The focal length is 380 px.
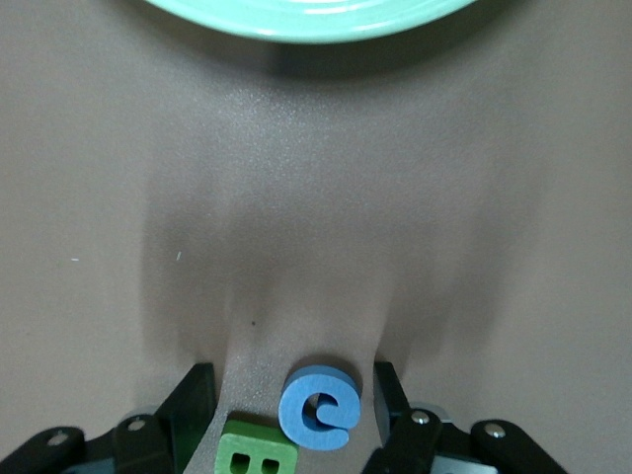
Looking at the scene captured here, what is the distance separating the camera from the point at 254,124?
0.14 meters

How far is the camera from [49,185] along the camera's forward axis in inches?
5.52

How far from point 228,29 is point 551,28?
11.3 cm

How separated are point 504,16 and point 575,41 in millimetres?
28

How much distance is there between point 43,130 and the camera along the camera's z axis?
0.14 m

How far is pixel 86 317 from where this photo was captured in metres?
0.15

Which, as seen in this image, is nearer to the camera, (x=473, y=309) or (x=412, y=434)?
(x=412, y=434)

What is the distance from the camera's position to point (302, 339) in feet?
0.49

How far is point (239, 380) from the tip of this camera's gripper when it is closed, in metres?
0.02

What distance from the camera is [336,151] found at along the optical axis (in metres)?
0.14

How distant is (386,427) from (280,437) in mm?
48

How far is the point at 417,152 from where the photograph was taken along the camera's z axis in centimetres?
14.0

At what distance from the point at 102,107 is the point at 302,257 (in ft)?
0.30

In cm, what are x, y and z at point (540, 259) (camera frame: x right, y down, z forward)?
(8.6, 0.8, 14.6)

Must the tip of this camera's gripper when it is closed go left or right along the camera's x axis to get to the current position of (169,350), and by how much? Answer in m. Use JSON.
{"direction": "left", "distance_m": 0.047}

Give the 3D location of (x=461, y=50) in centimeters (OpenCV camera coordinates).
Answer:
(5.1, -6.7, 13.5)

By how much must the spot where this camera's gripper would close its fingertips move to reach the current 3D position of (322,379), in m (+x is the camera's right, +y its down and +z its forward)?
(0.012, -0.007, -0.021)

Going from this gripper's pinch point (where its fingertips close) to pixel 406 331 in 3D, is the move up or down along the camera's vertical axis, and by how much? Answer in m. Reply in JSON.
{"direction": "up", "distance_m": 0.024}

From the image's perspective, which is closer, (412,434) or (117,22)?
(412,434)

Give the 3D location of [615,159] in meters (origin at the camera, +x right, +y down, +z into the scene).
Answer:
(0.111, -0.030, 0.141)

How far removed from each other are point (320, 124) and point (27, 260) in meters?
0.12

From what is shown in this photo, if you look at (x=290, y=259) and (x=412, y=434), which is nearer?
(x=412, y=434)

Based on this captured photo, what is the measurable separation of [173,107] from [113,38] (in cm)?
3.1

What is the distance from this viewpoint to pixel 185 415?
0.399 ft

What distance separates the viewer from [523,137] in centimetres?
14.0
